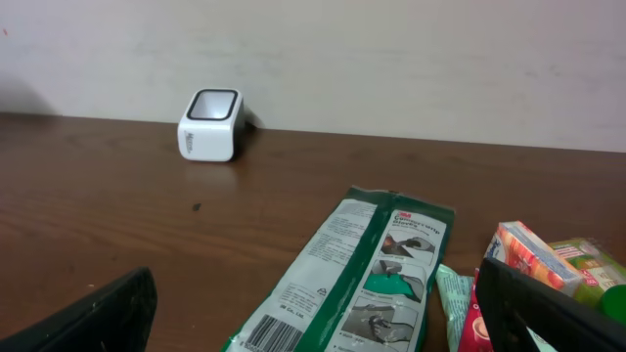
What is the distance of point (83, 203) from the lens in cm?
40.9

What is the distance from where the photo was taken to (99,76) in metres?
0.618

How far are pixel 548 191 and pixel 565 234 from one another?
100mm

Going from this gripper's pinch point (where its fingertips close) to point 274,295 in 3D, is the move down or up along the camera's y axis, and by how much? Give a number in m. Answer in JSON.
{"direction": "down", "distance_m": 0.072}

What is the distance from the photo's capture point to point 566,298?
6.9cm

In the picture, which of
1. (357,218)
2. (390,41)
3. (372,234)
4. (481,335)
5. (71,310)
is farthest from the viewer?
(390,41)

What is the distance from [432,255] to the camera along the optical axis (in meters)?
0.308

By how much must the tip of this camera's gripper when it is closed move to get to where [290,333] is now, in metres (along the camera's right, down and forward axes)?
(-0.015, 0.088, 0.149)

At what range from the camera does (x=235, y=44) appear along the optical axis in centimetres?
55.0

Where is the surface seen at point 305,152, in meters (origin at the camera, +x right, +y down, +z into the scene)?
(-0.008, -0.039, 0.545)

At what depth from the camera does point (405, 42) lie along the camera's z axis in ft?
1.679

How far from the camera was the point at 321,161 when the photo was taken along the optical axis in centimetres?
51.8

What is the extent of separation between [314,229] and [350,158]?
187mm

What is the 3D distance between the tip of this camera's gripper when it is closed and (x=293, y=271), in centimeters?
21.8

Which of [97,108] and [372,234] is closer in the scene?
[372,234]

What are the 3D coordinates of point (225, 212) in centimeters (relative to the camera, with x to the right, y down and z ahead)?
(-10.6, 4.8, 39.9)

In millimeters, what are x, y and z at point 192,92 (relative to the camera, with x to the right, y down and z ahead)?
(-226, -158, 608)

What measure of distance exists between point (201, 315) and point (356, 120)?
0.427m

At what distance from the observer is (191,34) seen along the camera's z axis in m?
0.552

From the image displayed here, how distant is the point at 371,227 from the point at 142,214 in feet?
0.915

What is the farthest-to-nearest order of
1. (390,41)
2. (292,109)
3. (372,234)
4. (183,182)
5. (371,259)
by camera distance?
1. (292,109)
2. (390,41)
3. (183,182)
4. (372,234)
5. (371,259)

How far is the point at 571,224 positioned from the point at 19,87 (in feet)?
3.278

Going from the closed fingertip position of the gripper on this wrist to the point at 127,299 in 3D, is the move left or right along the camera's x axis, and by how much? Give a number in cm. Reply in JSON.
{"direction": "left", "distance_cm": 4.6}

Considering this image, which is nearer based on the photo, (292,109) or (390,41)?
(390,41)

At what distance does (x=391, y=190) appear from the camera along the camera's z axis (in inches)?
17.66

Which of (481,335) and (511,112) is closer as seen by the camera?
(481,335)

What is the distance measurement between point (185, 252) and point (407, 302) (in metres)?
0.228
